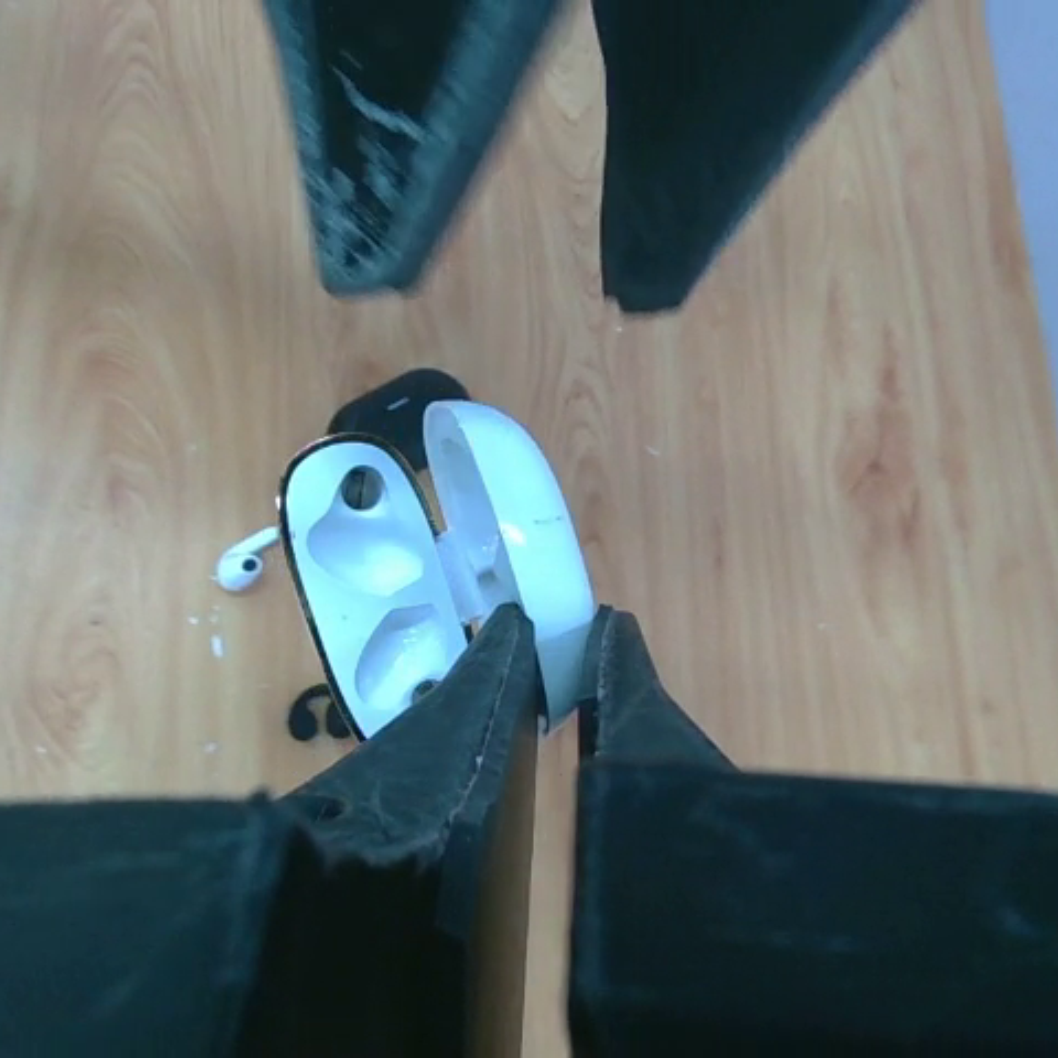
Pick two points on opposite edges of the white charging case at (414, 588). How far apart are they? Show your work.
Actual span ≈ 4.3 cm
Edges: (309, 621), (576, 538)
Apparent span = √((576 − 309)² + (621 − 538)²) = 280 px
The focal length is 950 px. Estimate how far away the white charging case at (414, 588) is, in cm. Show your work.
Distance from the camera = focal length × actual span ÷ apparent span = 950 × 4.3 ÷ 280 = 14.6 cm
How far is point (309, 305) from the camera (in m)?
0.416
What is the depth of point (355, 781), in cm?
8.2
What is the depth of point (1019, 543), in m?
0.557
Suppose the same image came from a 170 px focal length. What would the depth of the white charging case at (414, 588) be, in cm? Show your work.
Distance from the camera = focal length × actual span ÷ apparent span = 170 × 4.3 ÷ 280 = 2.6 cm
